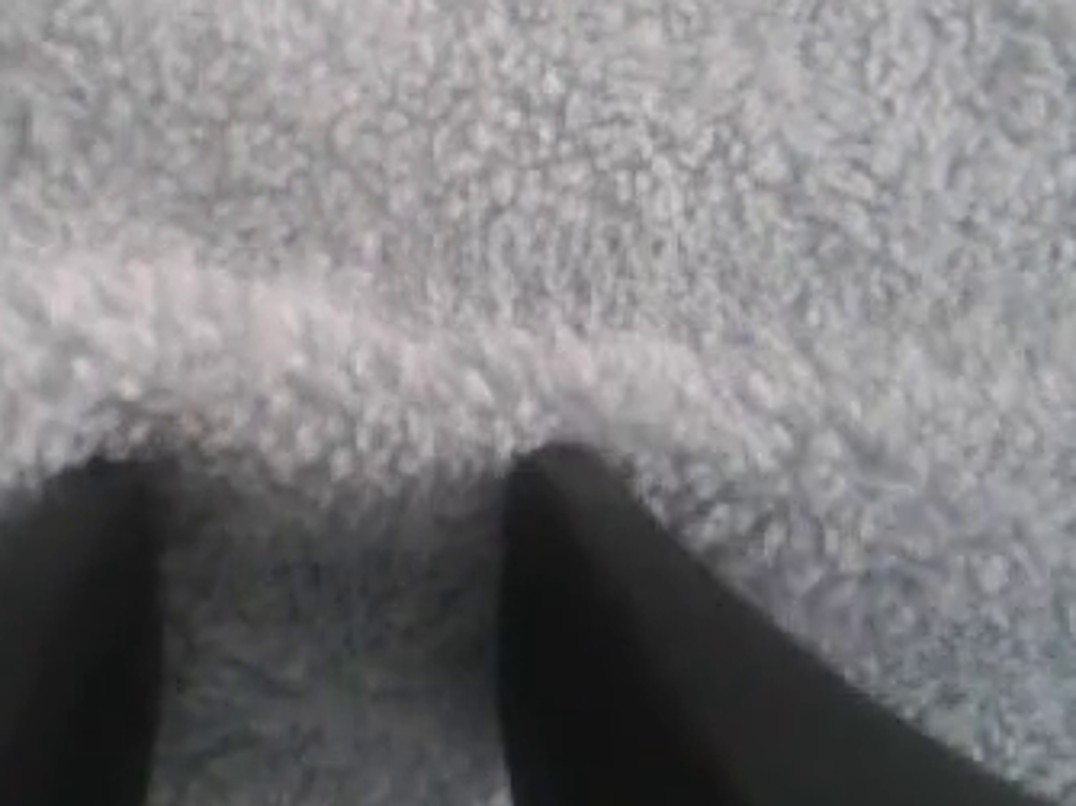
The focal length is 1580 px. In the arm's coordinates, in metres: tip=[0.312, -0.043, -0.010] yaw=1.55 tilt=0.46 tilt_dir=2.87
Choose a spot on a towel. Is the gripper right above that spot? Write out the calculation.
Towel: pixel (428, 11)
Going straight down, the gripper lands at: (347, 646)
Offset right in the image ≈ 0.007 m
Offset up in the image ≈ 0.050 m
Image right, in the arm's axes = (cos(yaw), sin(yaw)) = (cos(1.55), sin(1.55)) = (0.021, 1.000)
Image up, in the arm's axes = (-sin(yaw), cos(yaw)) = (-1.000, 0.021)
Move = offset right × image right + offset up × image up = 0.007 × (0.021, 1.000) + 0.050 × (-1.000, 0.021) = (-0.050, 0.008) m
Goal = tip + move = (0.312, -0.043) + (-0.050, 0.008) = (0.262, -0.035) m
Distance to move = √((-0.050)² + 0.008²) = 0.051 m
Lined up (within 0.02 m)? 0.051 ≥ 0.02, so no
